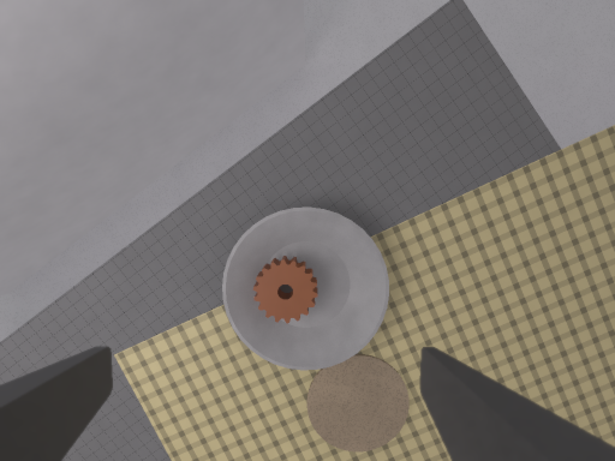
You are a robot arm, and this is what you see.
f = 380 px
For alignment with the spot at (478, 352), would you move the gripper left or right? right
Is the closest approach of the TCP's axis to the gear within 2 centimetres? No.
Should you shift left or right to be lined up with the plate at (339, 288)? right
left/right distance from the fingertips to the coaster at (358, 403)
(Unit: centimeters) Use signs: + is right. 6.6
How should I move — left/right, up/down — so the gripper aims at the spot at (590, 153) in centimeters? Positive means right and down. 27.1, -8.7
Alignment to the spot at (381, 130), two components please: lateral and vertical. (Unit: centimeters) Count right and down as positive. 8.3, -10.8
